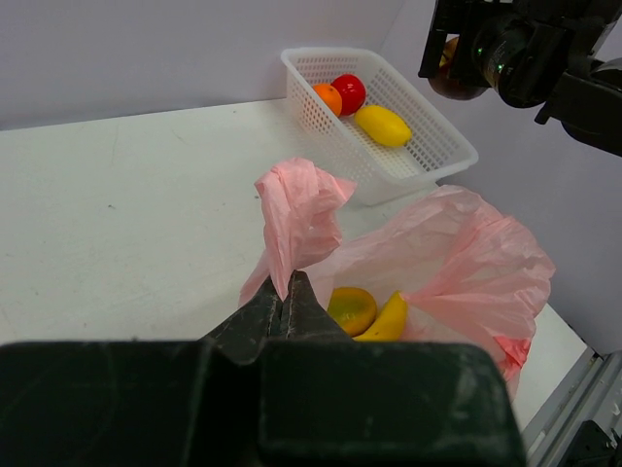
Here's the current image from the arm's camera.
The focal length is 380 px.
Question: Please report how much more distance separates the camera from the surface at <501, 210> than from the bag @ <467, 262>.
Answer: 38.3cm

Question: Depth reading at the surface at <302, 20>?
Answer: 66.8cm

Question: Now determine: the round fruit @ <353, 308> or the surface at <411, 418>, which is farther from the camera?
Answer: The round fruit @ <353, 308>

Question: Tell me which of the surface at <590, 70> and the banana @ <384, 321> is more distant from the lens.
Answer: The banana @ <384, 321>

Question: 30cm — is the surface at <119, 293> closer than that to the camera? Reply YES or NO.
Answer: NO

Question: What's the range from the camera to the surface at <247, 162>?
Answer: 63.5cm

Question: Find the real distance, not the image one, between the bag @ <467, 262> and the banana @ <384, 321>.
Answer: 12.0cm

Question: Distance from camera to the surface at <430, 322>: does it exceed 20cm? Reply YES or NO.
Answer: YES

